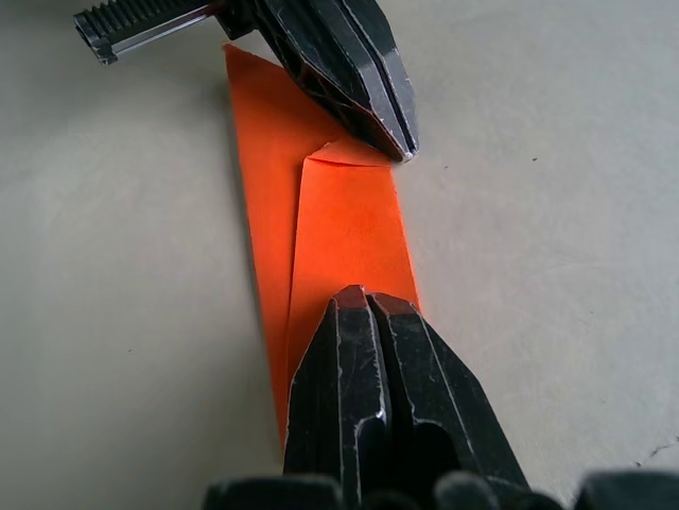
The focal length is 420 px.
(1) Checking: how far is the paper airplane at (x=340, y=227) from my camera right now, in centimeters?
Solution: Depth: 12.0 centimeters.
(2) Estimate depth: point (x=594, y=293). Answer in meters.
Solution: Its depth is about 0.103 meters.
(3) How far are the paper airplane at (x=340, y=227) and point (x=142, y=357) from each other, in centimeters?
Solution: Roughly 6.3 centimeters in a straight line.
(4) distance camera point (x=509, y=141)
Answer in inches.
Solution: Estimated at 5.1 inches.
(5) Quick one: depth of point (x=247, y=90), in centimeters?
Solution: About 14.9 centimeters.
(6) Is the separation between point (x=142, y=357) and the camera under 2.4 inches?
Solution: no
